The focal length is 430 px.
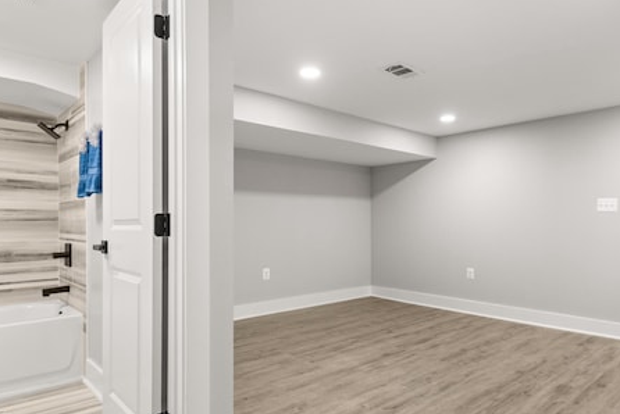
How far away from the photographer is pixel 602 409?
2393mm

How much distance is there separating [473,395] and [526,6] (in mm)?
2339

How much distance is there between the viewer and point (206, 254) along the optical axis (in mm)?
1714

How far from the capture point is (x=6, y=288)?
3.52 m

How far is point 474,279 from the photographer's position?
201 inches

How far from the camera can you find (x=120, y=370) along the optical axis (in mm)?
2089

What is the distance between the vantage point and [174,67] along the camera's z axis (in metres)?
1.74

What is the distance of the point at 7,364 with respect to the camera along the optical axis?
285 centimetres

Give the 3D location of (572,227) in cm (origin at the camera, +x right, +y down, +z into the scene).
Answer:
(274, 21, 424)

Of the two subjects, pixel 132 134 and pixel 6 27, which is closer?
pixel 132 134

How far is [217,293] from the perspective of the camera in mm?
1747

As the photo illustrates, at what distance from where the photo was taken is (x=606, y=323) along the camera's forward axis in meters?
3.91

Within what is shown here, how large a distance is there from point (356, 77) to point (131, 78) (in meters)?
1.90

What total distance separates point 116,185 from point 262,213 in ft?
10.4

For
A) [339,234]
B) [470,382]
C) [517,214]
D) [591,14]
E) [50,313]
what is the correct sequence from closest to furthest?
[591,14], [470,382], [50,313], [517,214], [339,234]

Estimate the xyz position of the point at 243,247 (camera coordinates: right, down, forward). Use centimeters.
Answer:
(-76, 49, 509)

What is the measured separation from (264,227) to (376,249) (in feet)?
6.30

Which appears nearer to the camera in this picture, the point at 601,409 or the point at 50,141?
the point at 601,409

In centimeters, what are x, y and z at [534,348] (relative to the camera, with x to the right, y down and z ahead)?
(201, 126, 363)

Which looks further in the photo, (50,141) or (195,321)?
(50,141)

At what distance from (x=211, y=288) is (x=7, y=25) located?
2.08 meters

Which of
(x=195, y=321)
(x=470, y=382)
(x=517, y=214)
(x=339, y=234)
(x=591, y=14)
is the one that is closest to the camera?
(x=195, y=321)

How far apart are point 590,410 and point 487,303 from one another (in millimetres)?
2601
